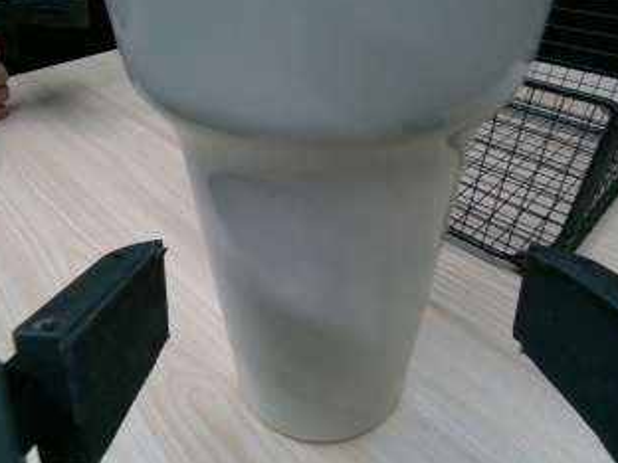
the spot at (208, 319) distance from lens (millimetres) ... 223
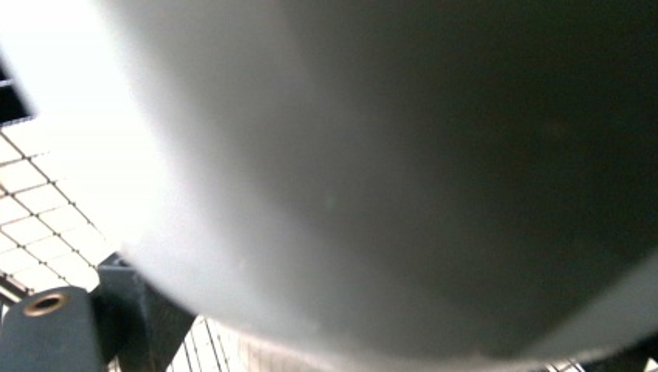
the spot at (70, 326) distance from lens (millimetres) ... 56
